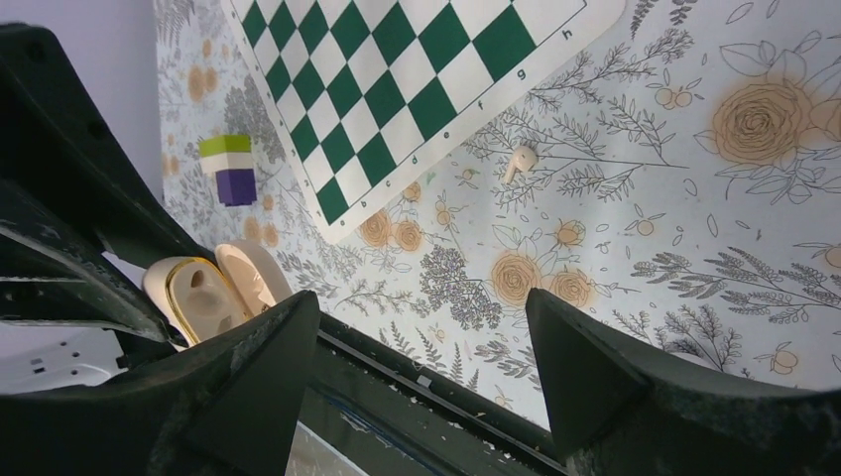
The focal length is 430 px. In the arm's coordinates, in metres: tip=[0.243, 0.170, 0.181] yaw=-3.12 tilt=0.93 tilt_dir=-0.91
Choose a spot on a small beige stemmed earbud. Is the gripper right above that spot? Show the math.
Small beige stemmed earbud: pixel (524, 158)
Spot straight below the gripper: (589, 233)
Gap right in the image ≈ -0.043 m
Gap up in the image ≈ 0.050 m
Image right, in the arm's axes = (cos(yaw), sin(yaw)) = (cos(-3.12), sin(-3.12)) = (-1.000, -0.022)
Image up, in the arm's axes = (-sin(yaw), cos(yaw)) = (0.022, -1.000)
Move = gap right * image right + gap up * image up = -0.043 * (-1.000, -0.022) + 0.050 * (0.022, -1.000) = (0.044, -0.049) m
Goal = tip + move = (0.243, 0.170) + (0.044, -0.049) = (0.287, 0.121) m
Length of the move = sqrt(0.044^2 + (-0.049)^2) = 0.066 m
Lined up (within 0.02 m)? 0.066 >= 0.02, so no
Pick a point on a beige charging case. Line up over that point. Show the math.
Beige charging case: pixel (208, 297)
Spot straight below the gripper: (589, 233)
Gap right in the image ≈ -0.072 m
Gap up in the image ≈ -0.004 m
Image right, in the arm's axes = (cos(yaw), sin(yaw)) = (cos(-3.12), sin(-3.12)) = (-1.000, -0.022)
Image up, in the arm's axes = (-sin(yaw), cos(yaw)) = (0.022, -1.000)
Move = gap right * image right + gap up * image up = -0.072 * (-1.000, -0.022) + (-0.004) * (0.022, -1.000) = (0.072, 0.006) m
Goal = tip + move = (0.243, 0.170) + (0.072, 0.006) = (0.315, 0.176) m
Length of the move = sqrt(0.072^2 + 0.006^2) = 0.072 m
Lined up already (within 0.02 m)? 0.072 >= 0.02, so no
